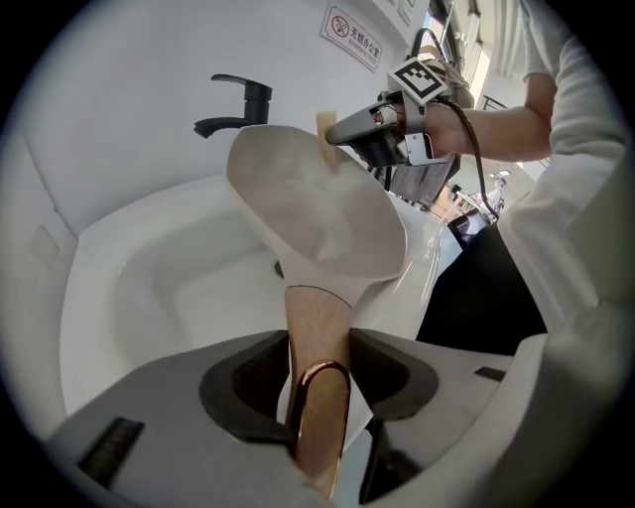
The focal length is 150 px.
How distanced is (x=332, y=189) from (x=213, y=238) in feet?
0.82

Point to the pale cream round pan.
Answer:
[317, 213]

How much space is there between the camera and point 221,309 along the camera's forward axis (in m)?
0.14

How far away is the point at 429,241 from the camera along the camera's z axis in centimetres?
29.1

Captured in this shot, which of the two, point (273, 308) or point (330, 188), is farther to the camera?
point (330, 188)

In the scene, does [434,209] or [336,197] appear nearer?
[336,197]

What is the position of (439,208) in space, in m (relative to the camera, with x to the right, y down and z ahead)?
(2.385, -0.913, 2.383)

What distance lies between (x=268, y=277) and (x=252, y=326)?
0.06 meters

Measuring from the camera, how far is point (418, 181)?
2.228ft

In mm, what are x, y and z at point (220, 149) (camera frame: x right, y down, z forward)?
(-204, -225, 244)

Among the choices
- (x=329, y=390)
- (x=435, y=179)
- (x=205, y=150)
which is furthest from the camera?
(x=435, y=179)

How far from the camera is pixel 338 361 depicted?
0.07 m

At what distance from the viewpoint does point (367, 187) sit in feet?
0.97

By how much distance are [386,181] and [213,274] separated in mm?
750

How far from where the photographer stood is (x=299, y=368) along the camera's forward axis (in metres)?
0.07

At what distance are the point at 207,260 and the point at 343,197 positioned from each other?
27.6 centimetres

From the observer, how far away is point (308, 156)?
28.1 centimetres

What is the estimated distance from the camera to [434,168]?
60.0 cm
